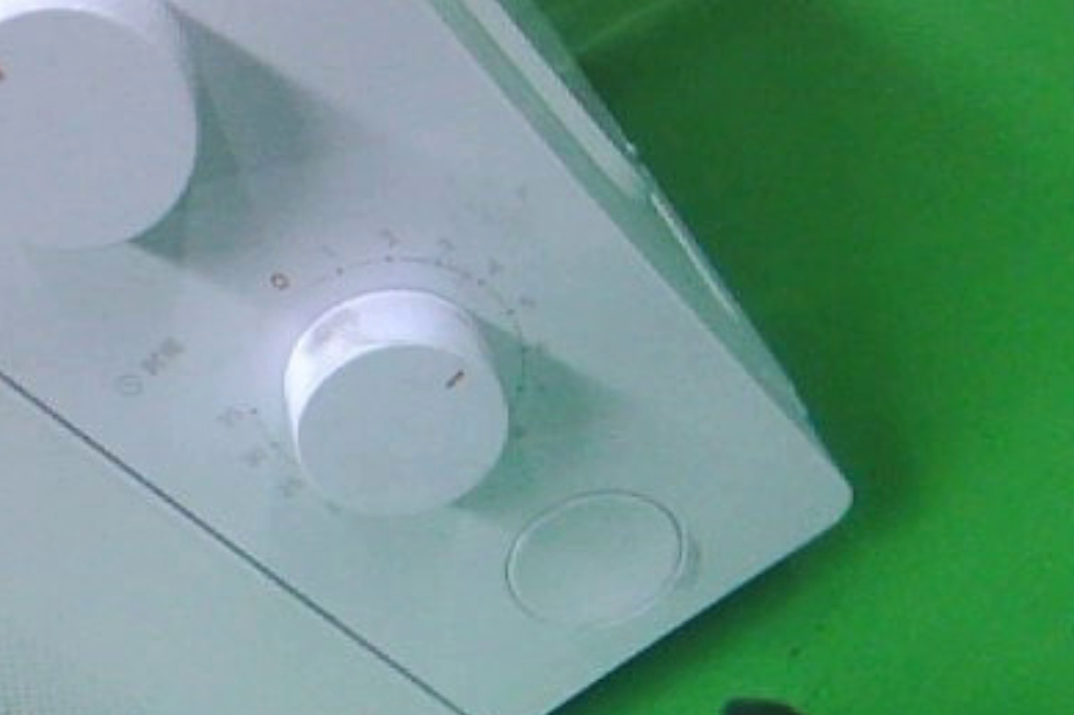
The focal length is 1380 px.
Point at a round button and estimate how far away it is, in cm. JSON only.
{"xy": [592, 556], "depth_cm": 27.2}
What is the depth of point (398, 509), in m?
0.241
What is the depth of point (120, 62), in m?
0.191
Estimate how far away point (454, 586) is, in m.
0.272
